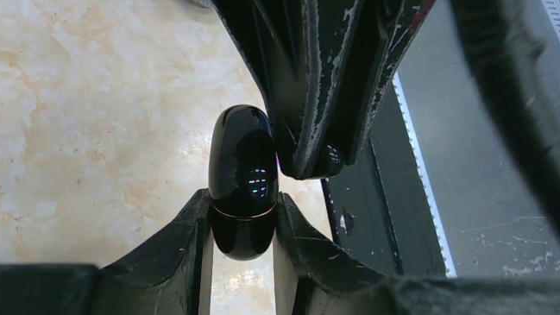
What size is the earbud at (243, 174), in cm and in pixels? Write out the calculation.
Real size ≈ 5.3 cm
Edge pixels: (243, 105), (243, 259)
Apparent size = 259 - 105 = 154 px
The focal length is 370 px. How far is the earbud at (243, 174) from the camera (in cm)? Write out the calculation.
Depth = focal length * real size / apparent size = 370 * 5.3 / 154 = 12.7 cm
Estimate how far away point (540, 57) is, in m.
0.550
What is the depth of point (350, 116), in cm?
10.9
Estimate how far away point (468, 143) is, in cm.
44.7
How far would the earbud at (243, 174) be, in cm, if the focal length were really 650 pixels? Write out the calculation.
Depth = focal length * real size / apparent size = 650 * 5.3 / 154 = 22.4 cm
